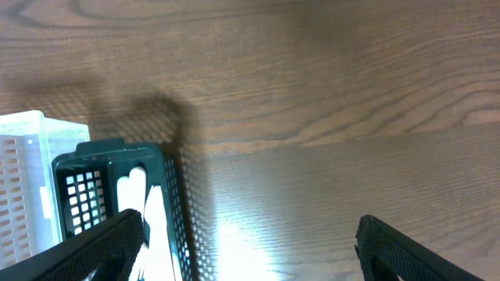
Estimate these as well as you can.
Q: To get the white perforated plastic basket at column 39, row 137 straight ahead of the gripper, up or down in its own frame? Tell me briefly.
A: Move down.
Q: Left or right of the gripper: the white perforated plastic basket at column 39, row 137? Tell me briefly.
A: I'd say left.
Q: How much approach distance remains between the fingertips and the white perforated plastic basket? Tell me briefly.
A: I'd say 0.18 m.
